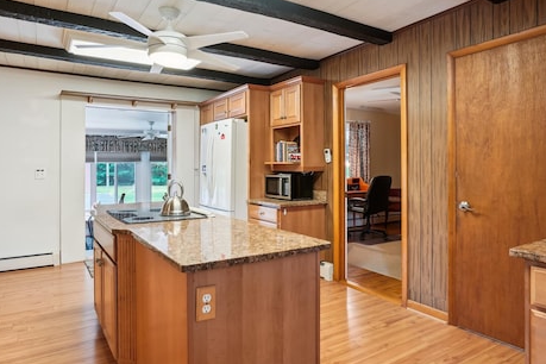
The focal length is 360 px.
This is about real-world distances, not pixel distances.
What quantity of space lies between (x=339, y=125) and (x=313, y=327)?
2.66 metres

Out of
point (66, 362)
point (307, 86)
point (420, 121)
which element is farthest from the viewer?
point (307, 86)

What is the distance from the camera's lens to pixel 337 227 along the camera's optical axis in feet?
12.9

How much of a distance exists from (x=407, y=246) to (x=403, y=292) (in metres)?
0.40

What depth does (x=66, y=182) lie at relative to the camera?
4.41m

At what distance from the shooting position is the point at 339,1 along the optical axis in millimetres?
2629

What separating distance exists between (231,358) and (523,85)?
2.45 metres

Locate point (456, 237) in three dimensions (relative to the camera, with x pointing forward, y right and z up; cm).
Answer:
(283, 138, -42)

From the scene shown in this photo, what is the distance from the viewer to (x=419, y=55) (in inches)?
121

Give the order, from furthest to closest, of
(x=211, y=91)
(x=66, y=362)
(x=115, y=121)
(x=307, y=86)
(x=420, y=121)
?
(x=115, y=121), (x=211, y=91), (x=307, y=86), (x=420, y=121), (x=66, y=362)

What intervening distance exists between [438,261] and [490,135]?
1035 millimetres

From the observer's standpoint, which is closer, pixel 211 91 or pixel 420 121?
pixel 420 121

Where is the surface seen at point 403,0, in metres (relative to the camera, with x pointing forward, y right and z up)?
(2.65, 0.93, 1.29)

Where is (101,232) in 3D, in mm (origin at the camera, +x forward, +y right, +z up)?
(2361, -1150, -339)

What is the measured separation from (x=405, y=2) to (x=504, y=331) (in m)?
2.40

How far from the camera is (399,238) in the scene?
6.11 m

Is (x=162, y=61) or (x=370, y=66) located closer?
(x=162, y=61)

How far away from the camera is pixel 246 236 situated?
70.3 inches

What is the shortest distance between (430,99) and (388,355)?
1.96 meters

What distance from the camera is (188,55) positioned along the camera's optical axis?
263 cm

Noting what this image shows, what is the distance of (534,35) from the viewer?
2380mm

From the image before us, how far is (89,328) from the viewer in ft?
8.72

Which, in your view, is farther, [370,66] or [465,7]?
[370,66]
